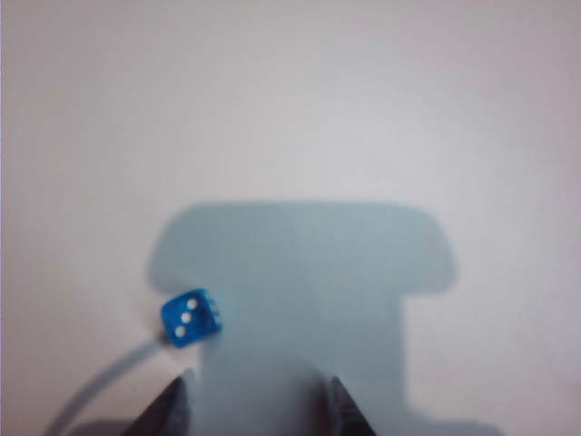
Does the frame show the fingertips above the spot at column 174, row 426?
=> yes
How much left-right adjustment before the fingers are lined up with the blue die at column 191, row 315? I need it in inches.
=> left: 0.7
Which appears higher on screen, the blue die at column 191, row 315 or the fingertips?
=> the blue die at column 191, row 315
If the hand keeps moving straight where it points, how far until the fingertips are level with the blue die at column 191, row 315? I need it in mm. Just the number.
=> 11
